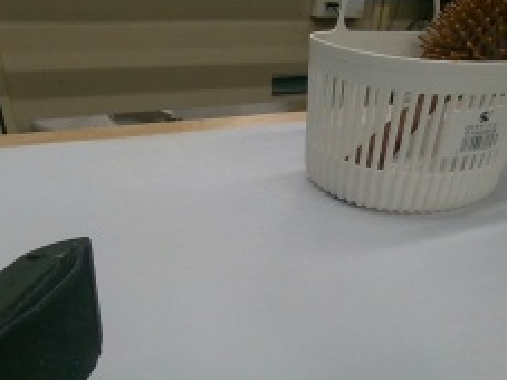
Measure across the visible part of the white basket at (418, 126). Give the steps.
Actual size ≈ 15.5 cm
Opposite edges: (308, 48), (504, 164)
Apparent size = √((504 - 308)² + (164 - 48)²) = 228 px
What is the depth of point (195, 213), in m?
0.316
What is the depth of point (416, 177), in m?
0.308
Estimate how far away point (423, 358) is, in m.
0.211
